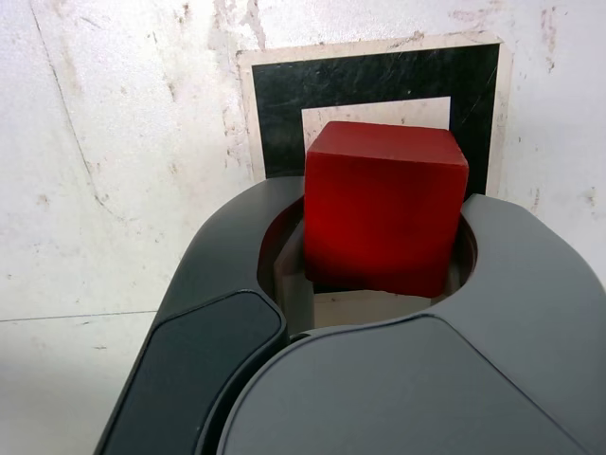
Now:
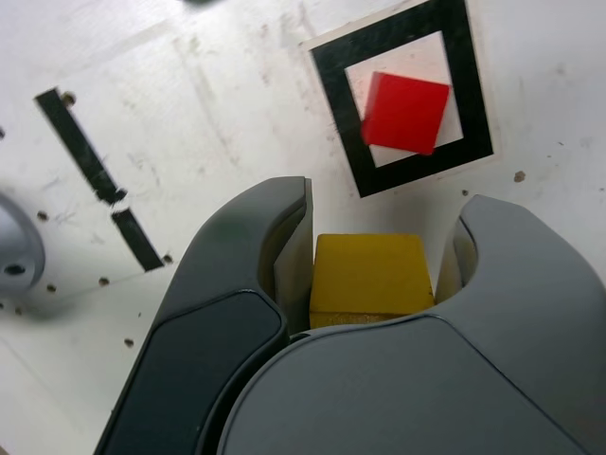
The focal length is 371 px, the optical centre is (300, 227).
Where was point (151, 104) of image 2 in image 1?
out of view
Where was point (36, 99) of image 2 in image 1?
out of view
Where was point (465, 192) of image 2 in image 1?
hidden
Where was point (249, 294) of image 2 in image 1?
on the gripper
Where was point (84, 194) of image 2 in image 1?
out of view
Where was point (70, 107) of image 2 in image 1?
out of view
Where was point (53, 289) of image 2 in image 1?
out of view
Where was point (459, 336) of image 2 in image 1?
on the gripper
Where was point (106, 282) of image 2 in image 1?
out of view
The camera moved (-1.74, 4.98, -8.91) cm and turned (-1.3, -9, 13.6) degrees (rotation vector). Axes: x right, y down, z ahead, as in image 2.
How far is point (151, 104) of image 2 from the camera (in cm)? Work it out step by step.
In image 1: out of view, so can't triangulate
Estimated depth ≈ 25.6 cm
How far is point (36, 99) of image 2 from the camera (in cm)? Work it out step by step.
In image 1: out of view, so can't triangulate
Estimated depth ≈ 25.9 cm
